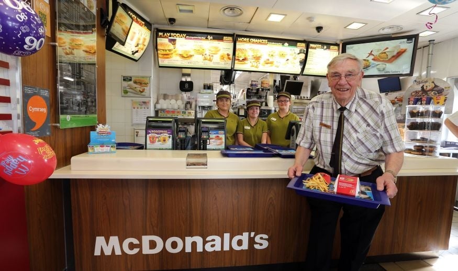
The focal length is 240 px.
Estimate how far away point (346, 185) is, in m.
1.451
